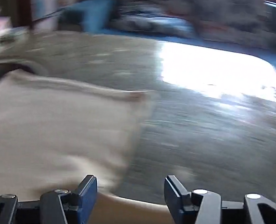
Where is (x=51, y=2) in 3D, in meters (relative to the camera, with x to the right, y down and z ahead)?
(-1.331, -1.726, 3.366)

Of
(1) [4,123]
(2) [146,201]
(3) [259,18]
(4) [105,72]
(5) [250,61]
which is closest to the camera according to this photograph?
(2) [146,201]

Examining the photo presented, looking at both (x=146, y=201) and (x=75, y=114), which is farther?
(x=75, y=114)

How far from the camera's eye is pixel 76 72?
1.513 ft

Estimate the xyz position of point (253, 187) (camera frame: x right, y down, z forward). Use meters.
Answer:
(0.138, 0.089, 0.258)

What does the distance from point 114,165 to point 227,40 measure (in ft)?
5.796

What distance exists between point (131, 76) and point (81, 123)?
0.544 feet

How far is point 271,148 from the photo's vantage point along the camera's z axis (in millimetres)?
315

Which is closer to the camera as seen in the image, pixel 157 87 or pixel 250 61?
pixel 157 87

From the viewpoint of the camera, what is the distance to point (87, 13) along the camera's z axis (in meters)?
1.458

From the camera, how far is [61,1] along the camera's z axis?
13.317 ft

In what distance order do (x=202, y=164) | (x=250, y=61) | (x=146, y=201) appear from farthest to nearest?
(x=250, y=61), (x=202, y=164), (x=146, y=201)

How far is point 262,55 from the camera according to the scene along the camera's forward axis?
1.622 m

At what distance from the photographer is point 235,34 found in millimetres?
1758

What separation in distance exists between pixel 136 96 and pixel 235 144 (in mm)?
168

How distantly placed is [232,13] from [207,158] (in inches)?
71.02

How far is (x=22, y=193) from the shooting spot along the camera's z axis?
22.7cm

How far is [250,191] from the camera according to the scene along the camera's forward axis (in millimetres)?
253

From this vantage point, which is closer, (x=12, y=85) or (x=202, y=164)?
(x=202, y=164)

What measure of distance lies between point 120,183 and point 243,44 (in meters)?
1.824

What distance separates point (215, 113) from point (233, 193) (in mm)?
156

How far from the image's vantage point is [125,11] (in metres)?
1.810

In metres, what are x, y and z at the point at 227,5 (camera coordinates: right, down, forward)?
(0.720, -0.861, 1.728)
